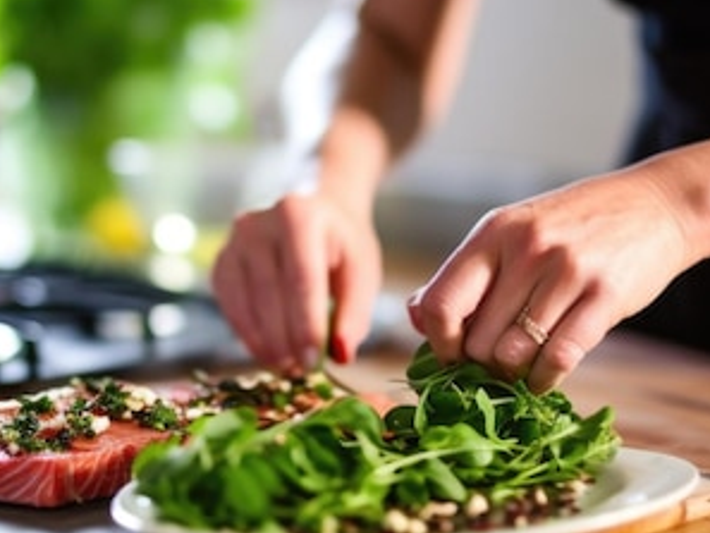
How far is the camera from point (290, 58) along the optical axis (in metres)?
2.45

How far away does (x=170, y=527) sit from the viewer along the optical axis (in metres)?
0.76

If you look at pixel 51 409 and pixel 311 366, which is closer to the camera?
pixel 51 409

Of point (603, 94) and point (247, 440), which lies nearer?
point (247, 440)

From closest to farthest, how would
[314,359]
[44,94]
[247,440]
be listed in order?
[247,440], [314,359], [44,94]

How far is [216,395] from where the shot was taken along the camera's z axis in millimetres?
1030

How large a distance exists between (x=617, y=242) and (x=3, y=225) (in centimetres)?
179

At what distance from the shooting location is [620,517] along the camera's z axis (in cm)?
80

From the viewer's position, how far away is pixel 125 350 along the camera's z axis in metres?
1.34

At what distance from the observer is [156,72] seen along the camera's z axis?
2.05 m

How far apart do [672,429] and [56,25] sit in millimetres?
1167

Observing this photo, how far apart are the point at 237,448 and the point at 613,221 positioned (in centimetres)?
29

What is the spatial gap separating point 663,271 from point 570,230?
0.07 meters

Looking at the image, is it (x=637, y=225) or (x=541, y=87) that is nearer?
(x=637, y=225)

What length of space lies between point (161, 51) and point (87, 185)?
0.65 feet

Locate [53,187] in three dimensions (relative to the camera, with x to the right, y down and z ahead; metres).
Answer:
(-0.39, -0.10, 2.05)

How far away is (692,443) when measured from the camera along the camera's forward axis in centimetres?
108

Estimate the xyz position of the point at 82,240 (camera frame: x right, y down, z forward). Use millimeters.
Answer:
(-353, -34, 2069)

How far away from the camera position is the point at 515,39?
7.17ft

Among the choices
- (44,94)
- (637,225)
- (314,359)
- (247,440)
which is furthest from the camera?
(44,94)

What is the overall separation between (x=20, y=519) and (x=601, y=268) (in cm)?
35

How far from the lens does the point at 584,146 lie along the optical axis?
2123 mm

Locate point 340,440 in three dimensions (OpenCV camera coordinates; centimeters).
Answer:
(-1, 9, 83)
